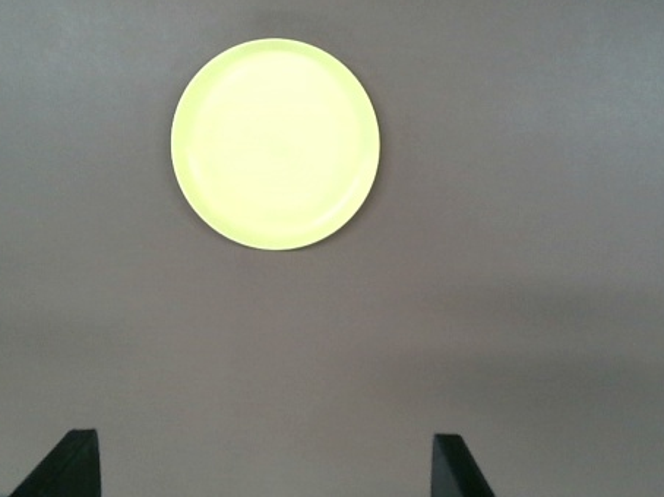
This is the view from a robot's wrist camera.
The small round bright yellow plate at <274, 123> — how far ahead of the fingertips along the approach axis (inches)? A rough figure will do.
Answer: 14 inches
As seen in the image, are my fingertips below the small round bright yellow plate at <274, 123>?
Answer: yes
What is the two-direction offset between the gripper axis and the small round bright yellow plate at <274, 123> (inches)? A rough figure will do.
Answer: left: 1 inch; up: 5 inches
